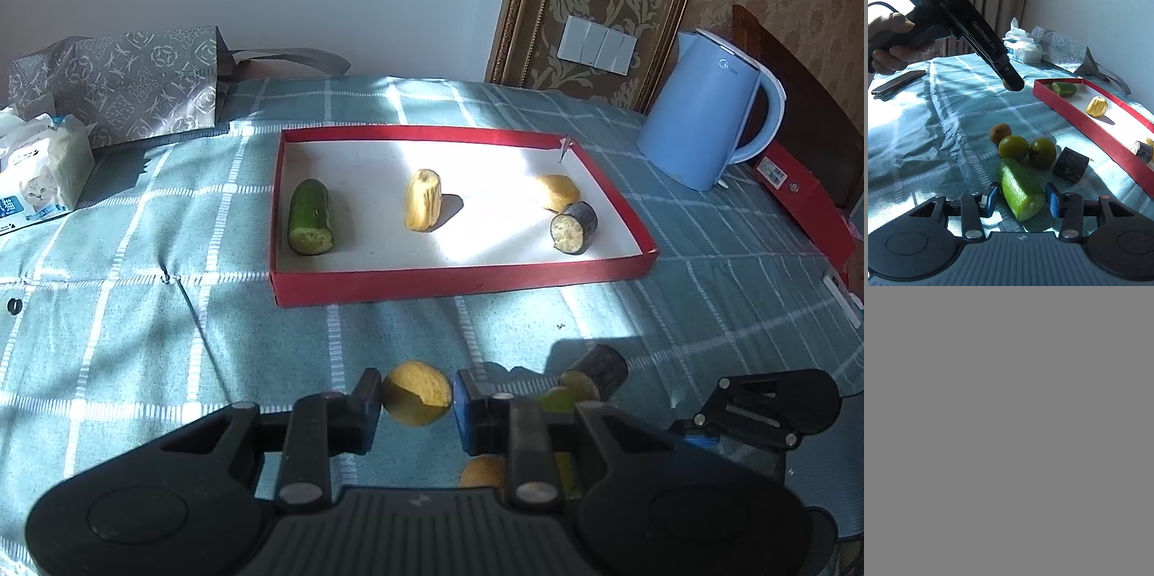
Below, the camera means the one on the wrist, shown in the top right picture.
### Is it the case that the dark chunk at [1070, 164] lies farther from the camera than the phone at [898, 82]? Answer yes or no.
no

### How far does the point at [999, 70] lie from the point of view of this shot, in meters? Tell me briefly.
The point at [999, 70] has a depth from the camera of 0.171 meters.

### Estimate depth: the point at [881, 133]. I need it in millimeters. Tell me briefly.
From where the picture was taken, the point at [881, 133] is about 211 millimeters away.

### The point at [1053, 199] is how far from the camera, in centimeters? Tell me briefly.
The point at [1053, 199] sits 9.8 centimeters from the camera.

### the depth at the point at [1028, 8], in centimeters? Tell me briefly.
The point at [1028, 8] appears at a camera distance of 93.7 centimeters.

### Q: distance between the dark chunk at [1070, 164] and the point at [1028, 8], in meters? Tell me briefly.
The dark chunk at [1070, 164] and the point at [1028, 8] are 1.297 meters apart.

